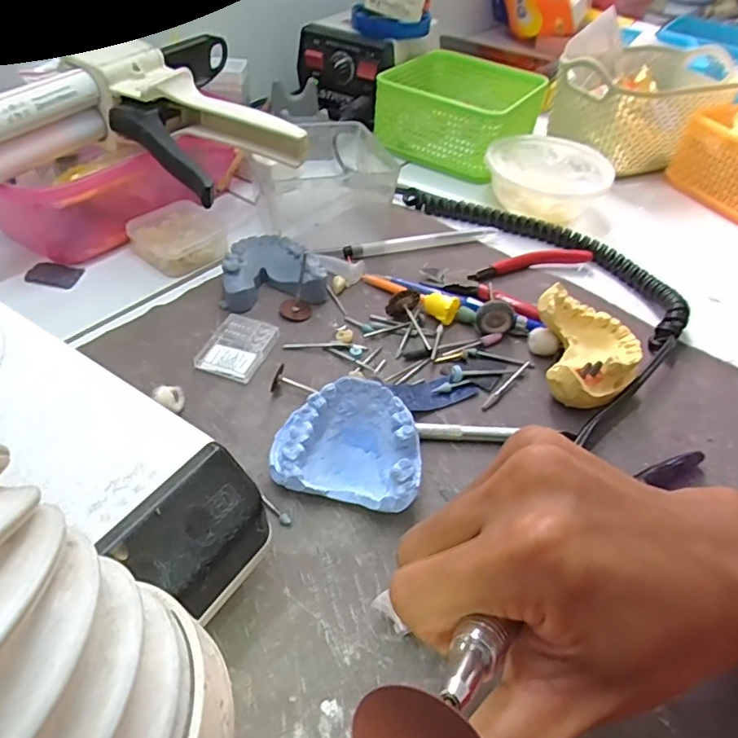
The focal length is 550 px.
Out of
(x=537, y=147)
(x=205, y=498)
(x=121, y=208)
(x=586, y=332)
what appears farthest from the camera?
(x=537, y=147)

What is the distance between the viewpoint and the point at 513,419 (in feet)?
1.016

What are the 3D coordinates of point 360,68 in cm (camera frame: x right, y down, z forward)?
(-0.8, -28.9, 53.2)

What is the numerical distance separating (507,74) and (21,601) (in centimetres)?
61.5

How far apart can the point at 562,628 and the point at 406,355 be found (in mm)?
209

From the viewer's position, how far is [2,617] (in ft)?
0.225

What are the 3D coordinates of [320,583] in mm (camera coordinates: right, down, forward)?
(-21, 92, 236)

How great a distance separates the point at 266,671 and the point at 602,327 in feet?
0.853

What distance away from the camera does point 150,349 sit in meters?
0.328

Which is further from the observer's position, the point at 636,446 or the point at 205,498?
the point at 636,446

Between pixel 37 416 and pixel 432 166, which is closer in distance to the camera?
pixel 37 416

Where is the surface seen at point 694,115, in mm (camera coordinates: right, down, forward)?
(292, -228, 496)

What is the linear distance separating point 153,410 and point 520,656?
6.07 inches

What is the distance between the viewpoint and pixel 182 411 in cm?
29.4

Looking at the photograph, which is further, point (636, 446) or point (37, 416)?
point (636, 446)

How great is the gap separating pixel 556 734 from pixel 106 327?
1.020ft

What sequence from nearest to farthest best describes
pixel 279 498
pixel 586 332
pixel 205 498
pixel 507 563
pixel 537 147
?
pixel 507 563
pixel 205 498
pixel 279 498
pixel 586 332
pixel 537 147

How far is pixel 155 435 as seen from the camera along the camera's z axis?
20.4 cm

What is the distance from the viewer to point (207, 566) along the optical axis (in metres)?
0.190

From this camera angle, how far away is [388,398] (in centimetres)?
26.8

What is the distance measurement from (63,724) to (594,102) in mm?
573

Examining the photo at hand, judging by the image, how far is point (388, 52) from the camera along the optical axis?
53.0 centimetres

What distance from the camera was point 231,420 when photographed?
0.975 feet
